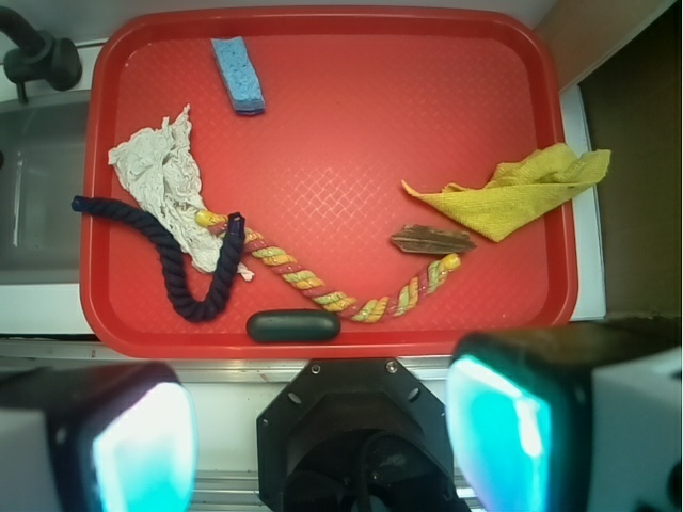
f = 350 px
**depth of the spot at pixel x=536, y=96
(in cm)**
30.8

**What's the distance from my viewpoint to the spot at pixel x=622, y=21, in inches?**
8.8

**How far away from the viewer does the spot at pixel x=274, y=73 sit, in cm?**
31.2

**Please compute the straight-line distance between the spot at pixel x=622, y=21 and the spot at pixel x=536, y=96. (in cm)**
9.2

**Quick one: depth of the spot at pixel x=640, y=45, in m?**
0.245

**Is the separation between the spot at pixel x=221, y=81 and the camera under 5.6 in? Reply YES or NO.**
NO.

